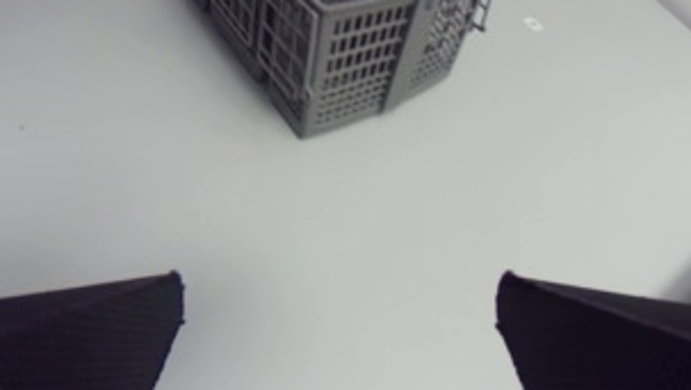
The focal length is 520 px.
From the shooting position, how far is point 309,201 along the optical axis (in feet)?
1.09

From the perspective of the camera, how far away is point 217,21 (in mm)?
388

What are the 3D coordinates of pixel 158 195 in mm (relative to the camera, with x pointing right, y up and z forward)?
(-119, -1, 316)

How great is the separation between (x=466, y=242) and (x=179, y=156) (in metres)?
0.20

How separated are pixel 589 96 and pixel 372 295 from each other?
0.939 ft

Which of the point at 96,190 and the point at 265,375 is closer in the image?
the point at 265,375

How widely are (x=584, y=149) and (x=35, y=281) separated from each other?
1.356 feet

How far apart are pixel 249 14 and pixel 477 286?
0.23 metres

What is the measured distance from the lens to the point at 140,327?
0.271 feet

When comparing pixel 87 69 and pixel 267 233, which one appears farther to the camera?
pixel 87 69

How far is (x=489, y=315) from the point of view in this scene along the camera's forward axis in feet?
1.00

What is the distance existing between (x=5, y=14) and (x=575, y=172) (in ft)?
1.70

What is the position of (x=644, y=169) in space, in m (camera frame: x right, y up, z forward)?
(0.257, 0.017, 0.394)

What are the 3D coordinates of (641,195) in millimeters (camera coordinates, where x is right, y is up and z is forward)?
(243, -4, 378)

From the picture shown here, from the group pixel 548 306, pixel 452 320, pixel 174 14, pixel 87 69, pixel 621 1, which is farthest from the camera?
pixel 621 1

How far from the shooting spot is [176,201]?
0.32 meters

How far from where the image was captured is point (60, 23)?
0.39 meters

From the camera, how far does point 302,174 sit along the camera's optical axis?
341 millimetres

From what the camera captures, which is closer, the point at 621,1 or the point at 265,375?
the point at 265,375

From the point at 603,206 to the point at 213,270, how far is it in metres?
0.28

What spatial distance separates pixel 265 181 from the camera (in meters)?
0.33

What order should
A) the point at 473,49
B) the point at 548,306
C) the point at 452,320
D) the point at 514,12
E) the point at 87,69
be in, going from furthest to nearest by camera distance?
1. the point at 514,12
2. the point at 473,49
3. the point at 87,69
4. the point at 452,320
5. the point at 548,306

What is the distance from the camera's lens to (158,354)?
0.09 m
